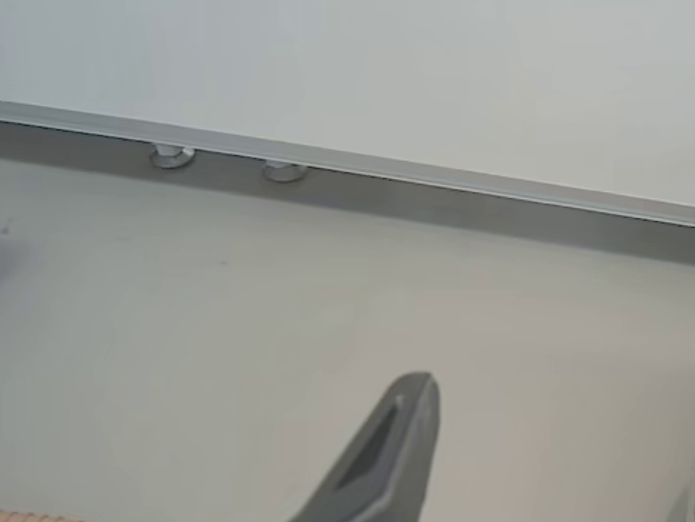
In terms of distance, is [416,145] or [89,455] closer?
[89,455]

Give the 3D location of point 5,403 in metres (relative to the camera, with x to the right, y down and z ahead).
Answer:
(-0.232, 0.102, 0.561)

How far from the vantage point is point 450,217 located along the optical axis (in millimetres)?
655

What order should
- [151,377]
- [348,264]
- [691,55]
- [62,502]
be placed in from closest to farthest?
[691,55], [62,502], [151,377], [348,264]

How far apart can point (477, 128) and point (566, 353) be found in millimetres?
186

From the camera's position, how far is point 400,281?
1.975ft

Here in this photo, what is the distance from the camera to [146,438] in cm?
52.5

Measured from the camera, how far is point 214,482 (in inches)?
19.35

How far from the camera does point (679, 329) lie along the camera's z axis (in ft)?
1.729

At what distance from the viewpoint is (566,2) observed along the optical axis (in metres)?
0.455

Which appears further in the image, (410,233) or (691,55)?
(410,233)

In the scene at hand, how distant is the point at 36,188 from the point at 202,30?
25.8cm

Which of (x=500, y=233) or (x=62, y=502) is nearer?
(x=62, y=502)

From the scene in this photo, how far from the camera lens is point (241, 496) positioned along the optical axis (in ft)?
1.576

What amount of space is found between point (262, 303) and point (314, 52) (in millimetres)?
196

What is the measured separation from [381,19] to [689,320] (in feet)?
1.077

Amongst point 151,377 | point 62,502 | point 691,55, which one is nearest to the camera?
point 691,55

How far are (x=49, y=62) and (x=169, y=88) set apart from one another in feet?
0.311

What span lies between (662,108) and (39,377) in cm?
48.8

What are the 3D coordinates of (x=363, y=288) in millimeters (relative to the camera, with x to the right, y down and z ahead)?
(14, 23, 602)

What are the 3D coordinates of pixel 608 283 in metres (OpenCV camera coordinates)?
(0.219, 0.017, 0.574)

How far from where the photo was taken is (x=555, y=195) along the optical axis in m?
0.558

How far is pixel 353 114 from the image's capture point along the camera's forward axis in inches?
22.63
